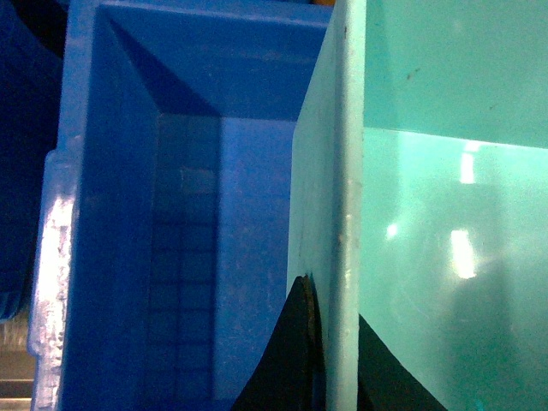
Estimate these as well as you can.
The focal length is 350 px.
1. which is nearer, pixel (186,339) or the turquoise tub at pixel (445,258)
The turquoise tub at pixel (445,258), by the look of it.
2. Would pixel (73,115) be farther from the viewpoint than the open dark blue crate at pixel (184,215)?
No.
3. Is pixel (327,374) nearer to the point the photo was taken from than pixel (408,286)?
Yes.
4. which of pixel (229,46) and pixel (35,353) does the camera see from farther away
That would be pixel (229,46).
